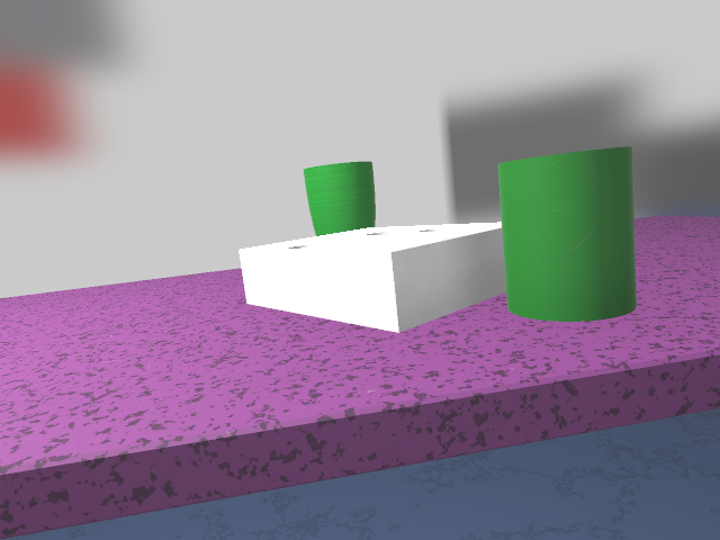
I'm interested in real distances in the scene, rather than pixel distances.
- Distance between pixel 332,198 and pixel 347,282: 11.8 inches
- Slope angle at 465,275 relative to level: 90°
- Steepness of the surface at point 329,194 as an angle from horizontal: 88°
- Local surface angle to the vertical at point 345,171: 0°
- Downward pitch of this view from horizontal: 8°
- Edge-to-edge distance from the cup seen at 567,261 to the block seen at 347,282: 0.9 inches
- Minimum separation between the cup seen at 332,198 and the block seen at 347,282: 2.6 inches
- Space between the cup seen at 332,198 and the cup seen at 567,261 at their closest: 11.7 inches
